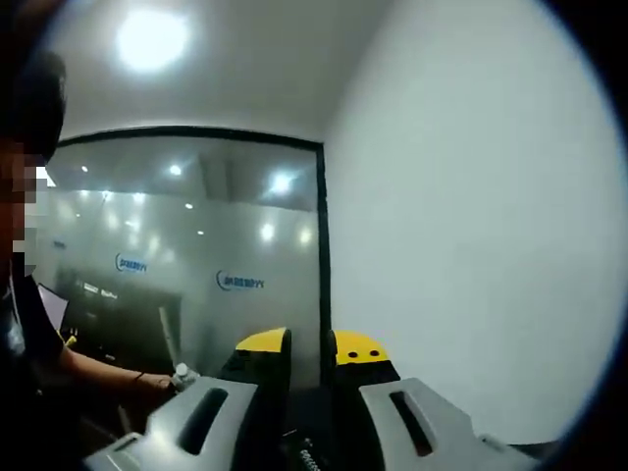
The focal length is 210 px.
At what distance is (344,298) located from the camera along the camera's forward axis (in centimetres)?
90.6

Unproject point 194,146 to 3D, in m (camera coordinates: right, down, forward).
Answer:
(-0.798, -0.604, 1.161)

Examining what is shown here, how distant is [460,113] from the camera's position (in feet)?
1.147

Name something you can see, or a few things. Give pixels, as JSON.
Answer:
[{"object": "person", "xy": [29, 324]}]

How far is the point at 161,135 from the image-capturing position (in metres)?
1.101

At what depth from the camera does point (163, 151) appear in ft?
3.507

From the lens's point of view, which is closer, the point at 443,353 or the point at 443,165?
the point at 443,353

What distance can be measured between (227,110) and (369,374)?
5.082ft

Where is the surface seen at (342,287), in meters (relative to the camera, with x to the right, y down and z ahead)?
(0.144, 0.246, 0.942)

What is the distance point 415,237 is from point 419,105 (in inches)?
16.59

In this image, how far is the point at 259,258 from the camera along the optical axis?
1.053m

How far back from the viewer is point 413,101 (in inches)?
20.53

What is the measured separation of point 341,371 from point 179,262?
1.088 m

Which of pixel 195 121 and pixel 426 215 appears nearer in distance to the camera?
pixel 426 215

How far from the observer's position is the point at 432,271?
45.7 cm

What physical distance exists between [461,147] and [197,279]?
115.6cm

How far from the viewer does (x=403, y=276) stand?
56.1cm

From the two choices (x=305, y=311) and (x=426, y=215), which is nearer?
(x=426, y=215)
